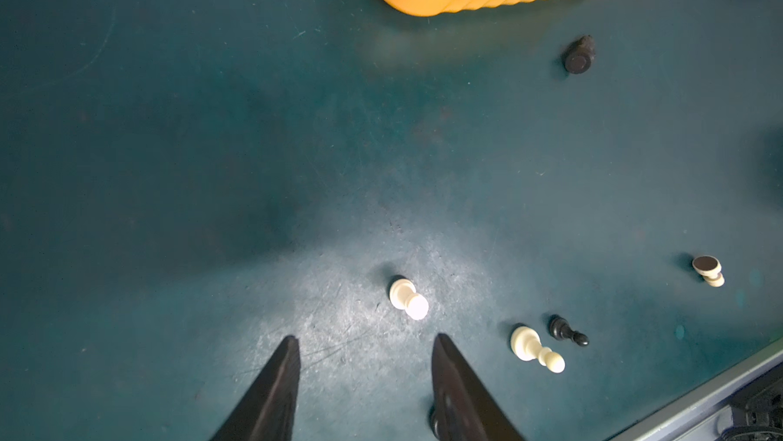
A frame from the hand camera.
Operator: Suppose the picture is drawn on a screen starting at its bottom row. Which shows up first, the white pawn at pixel <525, 342> or the cream-white pawn at pixel <707, 266>?
Robot: the white pawn
Operator: Looking at a see-through print of this image from the printed side, is the white pawn at pixel <525, 342> to the right or left of the cream-white pawn at pixel <707, 266>?
Robot: left
Operator: If I stand where the camera is, which way do I move my hand to go from the cream-white pawn at pixel <707, 266> to the white pawn at pixel <525, 342>, left or right?
Robot: left
